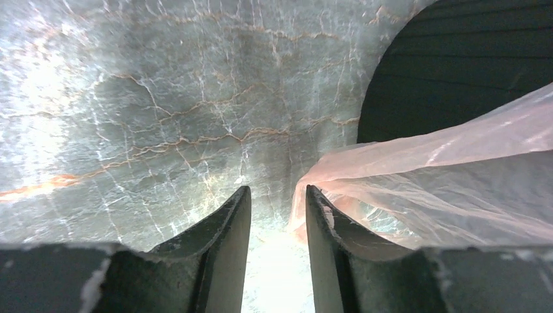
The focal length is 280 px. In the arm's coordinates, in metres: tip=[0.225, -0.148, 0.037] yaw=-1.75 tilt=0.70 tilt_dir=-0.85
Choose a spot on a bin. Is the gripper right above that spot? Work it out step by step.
Bin: pixel (456, 65)
Where the gripper would land: (254, 172)
Error right in the image ≈ 0.097 m
Error up in the image ≈ 0.063 m
Image right, in the arm's axes = (cos(yaw), sin(yaw)) = (cos(-1.75), sin(-1.75)) = (-0.178, -0.984)
Image up, in the arm's axes = (-sin(yaw), cos(yaw)) = (0.984, -0.178)
Move = error right × image right + error up × image up = 0.097 × (-0.178, -0.984) + 0.063 × (0.984, -0.178) = (0.045, -0.107) m
Target = tip + move = (0.225, -0.148) + (0.045, -0.107) = (0.270, -0.255) m
Distance to move = √(0.045² + (-0.107)²) = 0.116 m
Lined up (within 0.02 m)? 0.116 ≥ 0.02, so no
